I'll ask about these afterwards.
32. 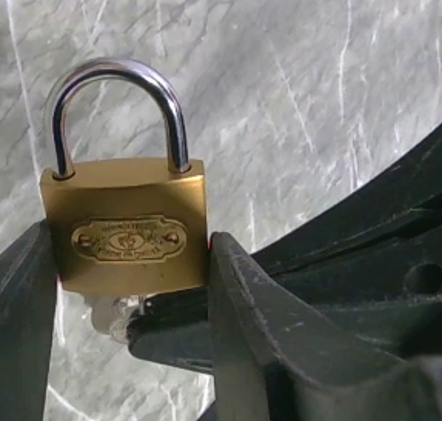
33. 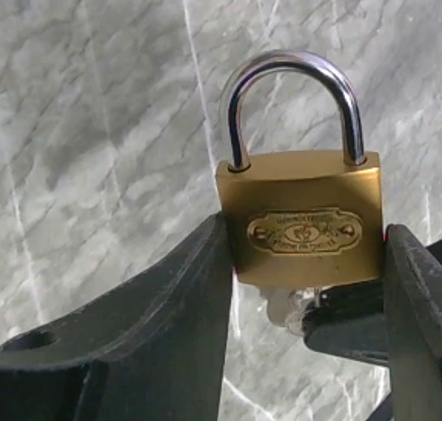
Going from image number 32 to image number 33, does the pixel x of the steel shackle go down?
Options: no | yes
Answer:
no
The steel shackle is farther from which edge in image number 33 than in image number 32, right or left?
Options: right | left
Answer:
left
